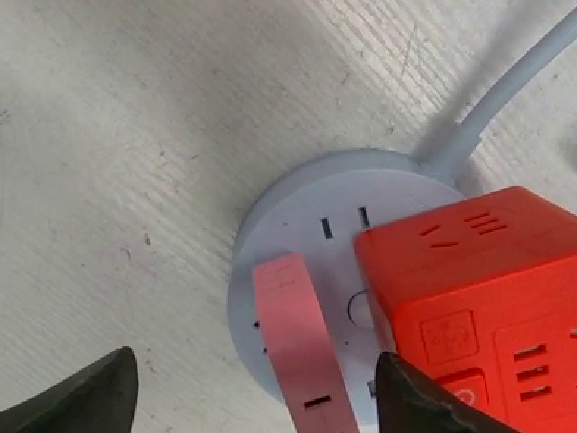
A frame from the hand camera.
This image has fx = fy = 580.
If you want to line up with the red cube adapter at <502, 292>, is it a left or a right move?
Right.
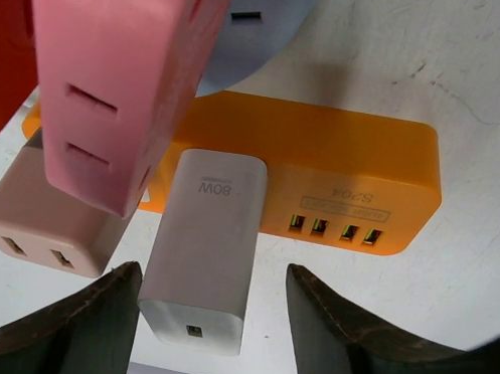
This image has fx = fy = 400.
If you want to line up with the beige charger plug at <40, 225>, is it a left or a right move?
Left.
